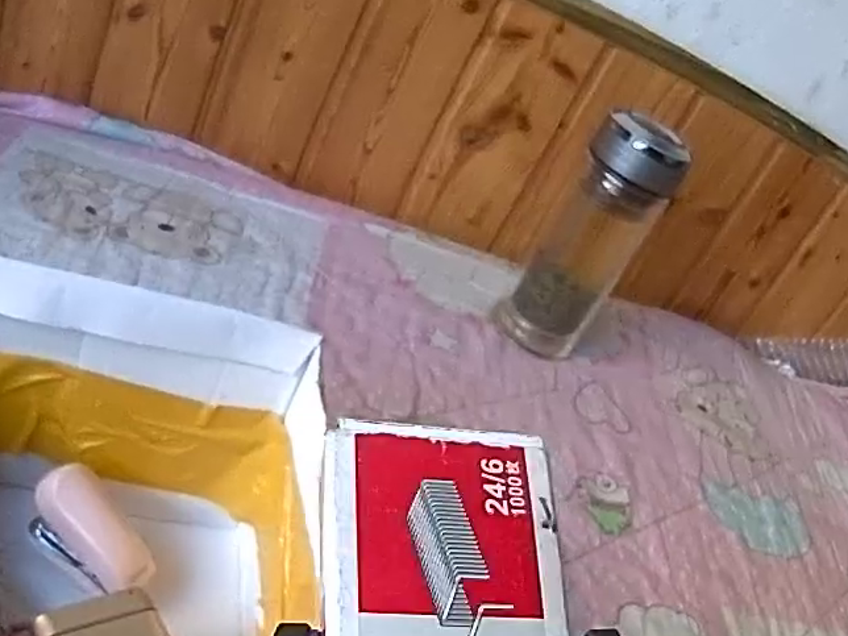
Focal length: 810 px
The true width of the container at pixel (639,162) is 6.1 centimetres.
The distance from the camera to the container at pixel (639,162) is 50.6 centimetres.
